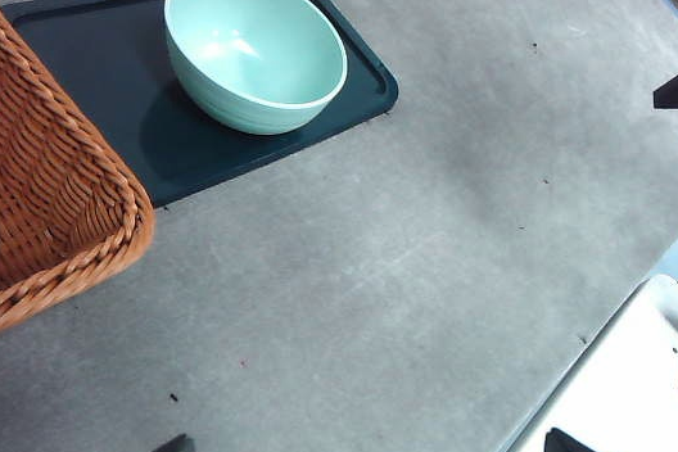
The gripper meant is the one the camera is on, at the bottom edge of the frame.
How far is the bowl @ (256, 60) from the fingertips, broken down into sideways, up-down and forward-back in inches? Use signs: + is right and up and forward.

-3.4, 3.6, 14.5

